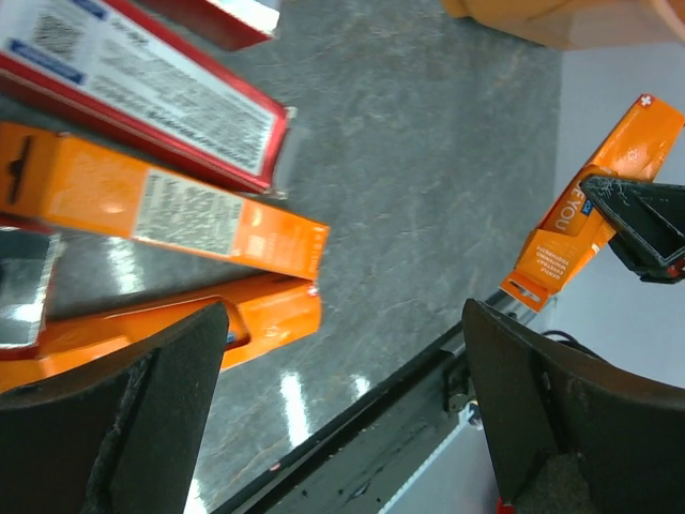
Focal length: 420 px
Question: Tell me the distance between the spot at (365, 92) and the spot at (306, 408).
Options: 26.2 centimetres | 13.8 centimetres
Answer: 26.2 centimetres

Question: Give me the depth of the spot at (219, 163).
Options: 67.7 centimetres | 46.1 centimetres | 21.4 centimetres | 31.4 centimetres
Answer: 21.4 centimetres

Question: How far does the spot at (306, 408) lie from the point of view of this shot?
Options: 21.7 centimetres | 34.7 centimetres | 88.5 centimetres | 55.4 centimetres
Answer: 34.7 centimetres

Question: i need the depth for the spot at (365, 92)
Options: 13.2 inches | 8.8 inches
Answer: 13.2 inches

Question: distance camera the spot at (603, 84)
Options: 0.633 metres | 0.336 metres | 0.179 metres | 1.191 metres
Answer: 0.633 metres

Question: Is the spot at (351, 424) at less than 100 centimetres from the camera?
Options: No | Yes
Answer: Yes

